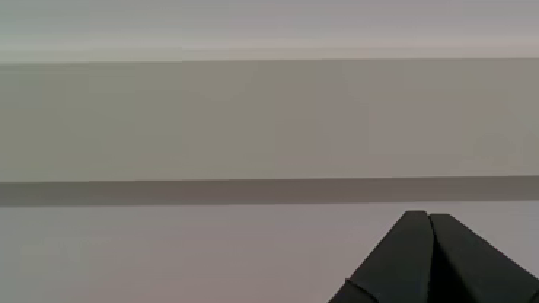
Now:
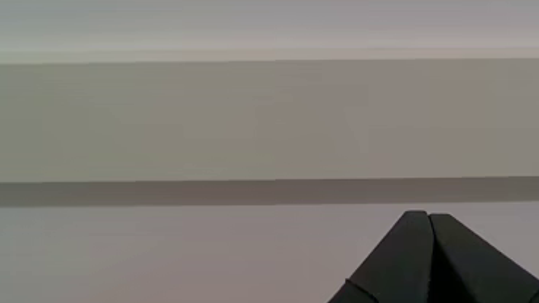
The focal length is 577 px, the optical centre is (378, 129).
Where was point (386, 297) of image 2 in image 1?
on the gripper
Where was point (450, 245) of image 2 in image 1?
on the gripper
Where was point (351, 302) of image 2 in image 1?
on the gripper
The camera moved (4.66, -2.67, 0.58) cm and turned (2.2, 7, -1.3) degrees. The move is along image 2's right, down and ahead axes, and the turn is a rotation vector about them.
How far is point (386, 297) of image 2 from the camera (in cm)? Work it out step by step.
In image 1: it moves with the camera, so can't triangulate
Estimated depth ~ 7.0 cm
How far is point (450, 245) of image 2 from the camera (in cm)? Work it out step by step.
In image 1: it moves with the camera, so can't triangulate
Estimated depth ~ 8.9 cm
